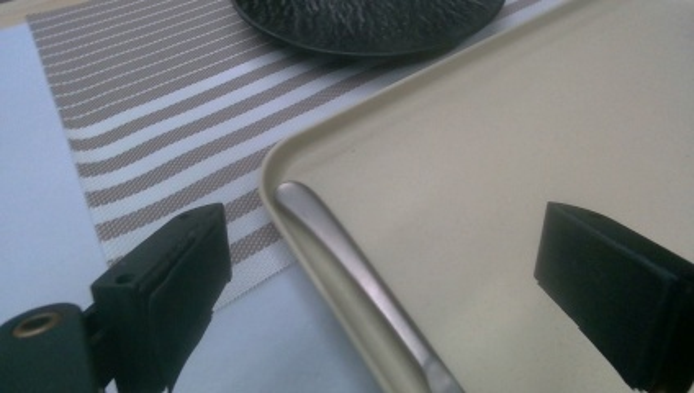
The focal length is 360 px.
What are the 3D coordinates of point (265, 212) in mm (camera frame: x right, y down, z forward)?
(-42, 8, 182)

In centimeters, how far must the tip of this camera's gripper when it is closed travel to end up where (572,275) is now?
5.4

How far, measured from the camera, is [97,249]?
17.0 cm

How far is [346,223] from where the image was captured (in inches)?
6.95

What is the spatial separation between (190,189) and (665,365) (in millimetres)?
192

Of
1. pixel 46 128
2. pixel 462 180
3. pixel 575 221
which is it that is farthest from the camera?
pixel 46 128

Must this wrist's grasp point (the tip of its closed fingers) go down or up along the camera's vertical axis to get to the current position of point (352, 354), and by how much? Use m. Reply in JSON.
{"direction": "down", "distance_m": 0.058}

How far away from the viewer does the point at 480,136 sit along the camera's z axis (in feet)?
0.68

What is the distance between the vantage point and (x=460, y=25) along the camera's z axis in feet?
0.79

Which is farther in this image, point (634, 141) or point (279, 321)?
point (634, 141)

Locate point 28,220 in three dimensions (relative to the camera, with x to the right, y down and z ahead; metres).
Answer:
(-0.161, 0.012, 0.178)

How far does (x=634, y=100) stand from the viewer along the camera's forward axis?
0.22 meters

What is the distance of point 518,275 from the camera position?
0.535 ft

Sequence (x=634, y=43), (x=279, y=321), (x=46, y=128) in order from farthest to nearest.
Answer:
1. (x=634, y=43)
2. (x=46, y=128)
3. (x=279, y=321)

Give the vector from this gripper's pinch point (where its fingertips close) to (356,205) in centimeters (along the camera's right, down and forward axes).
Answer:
(-0.5, -0.3, 6.9)

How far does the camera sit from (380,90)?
8.26 inches

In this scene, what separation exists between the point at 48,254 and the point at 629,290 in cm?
22.1

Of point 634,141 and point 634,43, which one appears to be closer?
point 634,141

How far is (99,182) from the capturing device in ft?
0.63

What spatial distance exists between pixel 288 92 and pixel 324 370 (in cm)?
16.6

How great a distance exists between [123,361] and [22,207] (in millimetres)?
180

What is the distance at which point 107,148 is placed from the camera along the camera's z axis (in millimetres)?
205

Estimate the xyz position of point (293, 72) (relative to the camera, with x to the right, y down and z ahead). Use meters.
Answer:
(-0.036, -0.084, 0.241)

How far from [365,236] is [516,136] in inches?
4.34

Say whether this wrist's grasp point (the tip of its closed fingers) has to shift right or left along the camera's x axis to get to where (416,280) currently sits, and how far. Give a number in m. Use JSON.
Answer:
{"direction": "right", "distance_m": 0.022}

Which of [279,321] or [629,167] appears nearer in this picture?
[279,321]

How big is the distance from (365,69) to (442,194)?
10.8 centimetres
